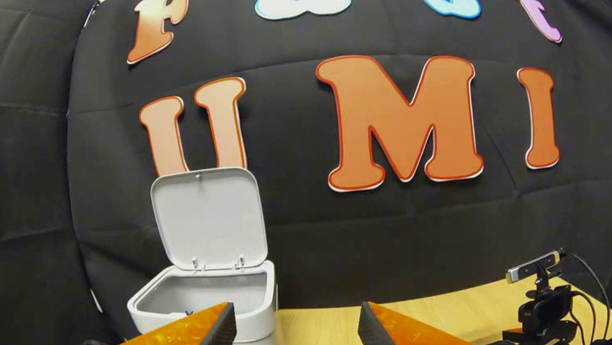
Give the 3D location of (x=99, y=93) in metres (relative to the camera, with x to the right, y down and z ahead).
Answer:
(-0.687, -0.316, 0.637)

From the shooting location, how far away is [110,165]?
0.645 m

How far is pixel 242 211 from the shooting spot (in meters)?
0.492

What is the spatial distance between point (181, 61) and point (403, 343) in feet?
2.686

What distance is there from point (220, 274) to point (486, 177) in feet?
2.245

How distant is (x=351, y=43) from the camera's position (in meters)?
0.581

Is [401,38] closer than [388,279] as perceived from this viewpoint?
Yes

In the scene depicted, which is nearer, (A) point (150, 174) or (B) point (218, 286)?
(B) point (218, 286)

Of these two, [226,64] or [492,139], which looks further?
[226,64]

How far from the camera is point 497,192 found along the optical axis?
55.5 centimetres

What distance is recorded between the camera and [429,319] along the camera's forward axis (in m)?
0.579

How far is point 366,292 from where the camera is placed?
0.663 metres

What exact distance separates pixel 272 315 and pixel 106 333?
860 millimetres

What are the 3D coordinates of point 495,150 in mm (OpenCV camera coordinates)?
(482, -70, 536)

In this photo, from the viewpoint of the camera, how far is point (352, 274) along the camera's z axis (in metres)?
0.656

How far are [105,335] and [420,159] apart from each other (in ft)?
4.052

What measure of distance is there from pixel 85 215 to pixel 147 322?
0.609m

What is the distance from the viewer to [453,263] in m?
0.623

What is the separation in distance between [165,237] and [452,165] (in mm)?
680

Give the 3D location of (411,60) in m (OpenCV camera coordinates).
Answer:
(0.259, -0.314, 0.551)

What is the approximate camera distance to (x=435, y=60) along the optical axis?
0.537 metres
